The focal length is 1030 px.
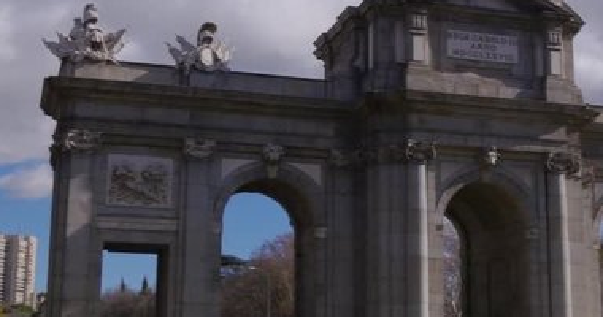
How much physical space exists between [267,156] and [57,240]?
929 centimetres

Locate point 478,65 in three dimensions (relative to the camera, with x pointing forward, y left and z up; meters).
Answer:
(45.85, -7.94, 4.17)

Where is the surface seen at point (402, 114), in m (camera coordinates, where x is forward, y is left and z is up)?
(43.82, -4.30, 1.87)

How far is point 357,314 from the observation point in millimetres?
44403

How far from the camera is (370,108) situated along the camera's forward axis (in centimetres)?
4436

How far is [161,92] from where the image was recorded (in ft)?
143

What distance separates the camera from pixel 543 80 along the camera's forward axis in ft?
151

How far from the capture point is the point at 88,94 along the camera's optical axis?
42973mm

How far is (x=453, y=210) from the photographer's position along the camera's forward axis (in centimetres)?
5150

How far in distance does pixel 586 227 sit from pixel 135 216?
810 inches

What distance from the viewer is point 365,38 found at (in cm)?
4657

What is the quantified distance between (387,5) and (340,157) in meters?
6.98

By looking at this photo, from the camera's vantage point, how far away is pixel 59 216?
1677 inches

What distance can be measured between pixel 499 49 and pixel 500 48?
5.1 inches

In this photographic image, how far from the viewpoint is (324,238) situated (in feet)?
147

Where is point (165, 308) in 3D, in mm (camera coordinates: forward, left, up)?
(43429, 5650, -6259)

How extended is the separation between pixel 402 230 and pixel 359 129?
542 cm

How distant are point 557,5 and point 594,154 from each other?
25.4 feet
